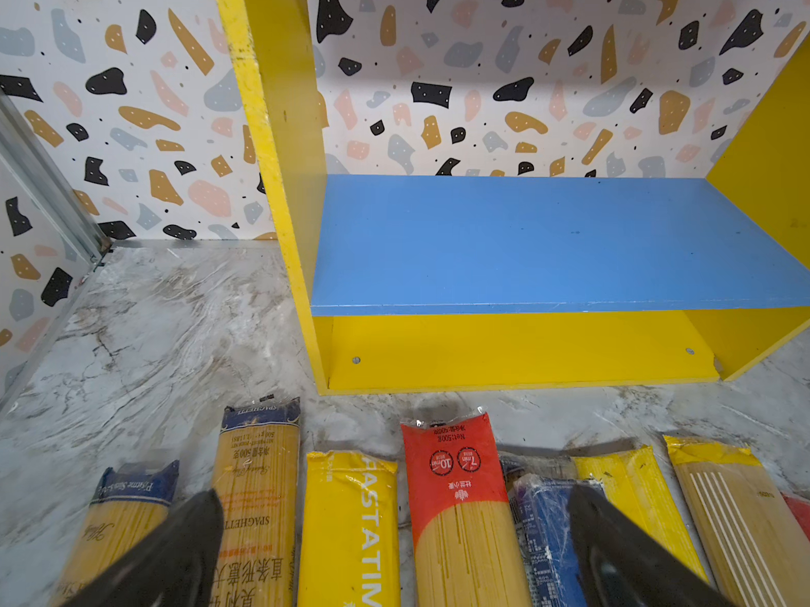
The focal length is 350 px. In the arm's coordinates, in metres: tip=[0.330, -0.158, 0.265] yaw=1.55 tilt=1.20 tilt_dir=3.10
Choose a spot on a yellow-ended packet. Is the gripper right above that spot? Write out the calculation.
Yellow-ended packet: pixel (350, 556)
Where the gripper would land: (377, 605)
Offset right in the picture ≈ -0.023 m
Offset up in the picture ≈ 0.027 m
Picture right, in the arm's axes = (cos(yaw), sin(yaw)) = (cos(1.55), sin(1.55)) = (0.021, 1.000)
Picture up, in the arm's axes = (-sin(yaw), cos(yaw)) = (-1.000, 0.021)
Move = offset right · picture right + offset up · picture up = -0.023 · (0.021, 1.000) + 0.027 · (-1.000, 0.021) = (-0.027, -0.022) m
Goal = tip + move = (0.330, -0.158) + (-0.027, -0.022) = (0.303, -0.180) m
Length of the move = √((-0.027)² + (-0.022)²) = 0.035 m
Lined up (within 0.02 m)? 0.035 ≥ 0.02, so no
